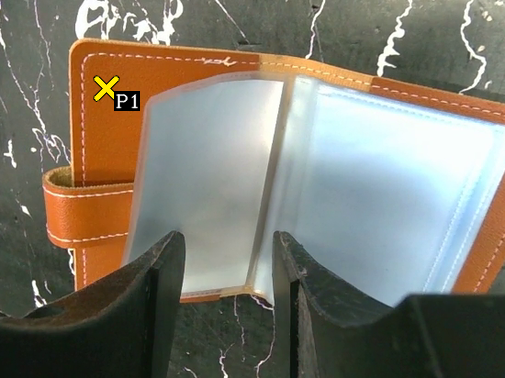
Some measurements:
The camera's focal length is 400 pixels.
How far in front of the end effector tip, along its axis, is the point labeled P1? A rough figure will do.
approx. 1 centimetre
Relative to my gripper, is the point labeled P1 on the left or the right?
left
